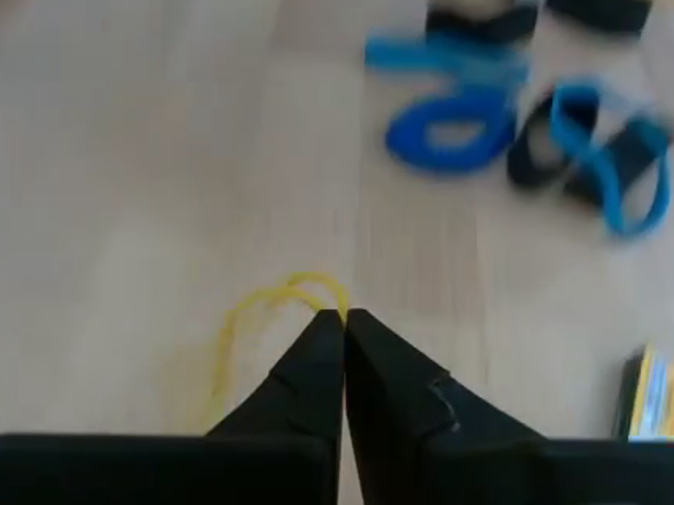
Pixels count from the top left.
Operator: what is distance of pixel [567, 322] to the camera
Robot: 19.1 centimetres
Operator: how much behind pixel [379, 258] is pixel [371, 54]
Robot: 5.5 centimetres
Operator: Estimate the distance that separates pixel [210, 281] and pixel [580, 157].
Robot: 15.0 centimetres
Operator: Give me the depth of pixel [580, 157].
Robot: 20.6 centimetres
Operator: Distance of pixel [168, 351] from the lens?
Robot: 16.9 centimetres
